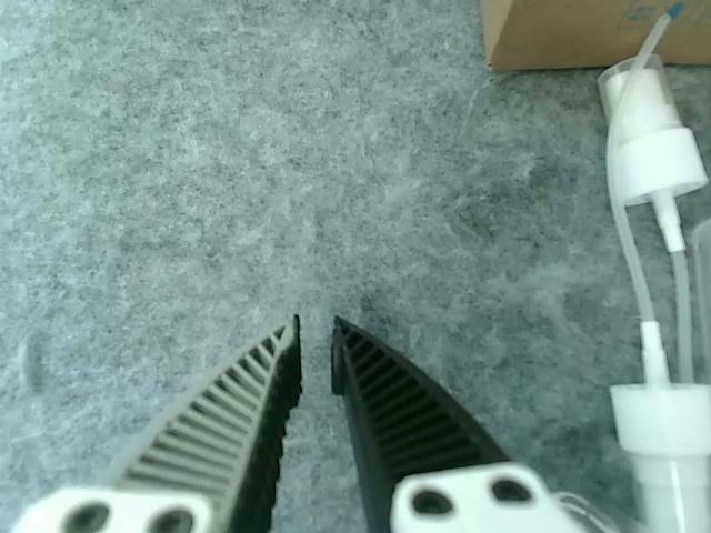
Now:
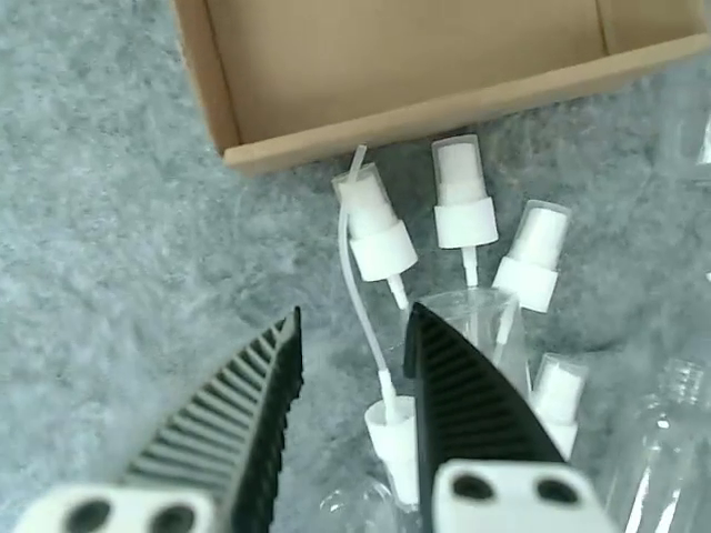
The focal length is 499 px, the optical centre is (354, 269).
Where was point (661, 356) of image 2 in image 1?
out of view
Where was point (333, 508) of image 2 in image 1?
out of view
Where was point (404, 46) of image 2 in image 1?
out of view
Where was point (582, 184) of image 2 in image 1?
out of view
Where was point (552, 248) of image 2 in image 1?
out of view
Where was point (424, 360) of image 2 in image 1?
on the gripper
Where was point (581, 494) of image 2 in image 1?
on the gripper
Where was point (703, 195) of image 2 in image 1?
out of view
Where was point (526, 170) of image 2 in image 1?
out of view
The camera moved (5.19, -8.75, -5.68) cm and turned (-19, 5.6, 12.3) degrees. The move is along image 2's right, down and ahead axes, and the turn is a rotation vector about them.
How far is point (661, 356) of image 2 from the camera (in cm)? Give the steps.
Same point in image 1: out of view, so can't triangulate
Estimated depth: about 20.7 cm
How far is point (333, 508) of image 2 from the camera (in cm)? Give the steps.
Same point in image 1: out of view, so can't triangulate
Estimated depth: about 21.0 cm
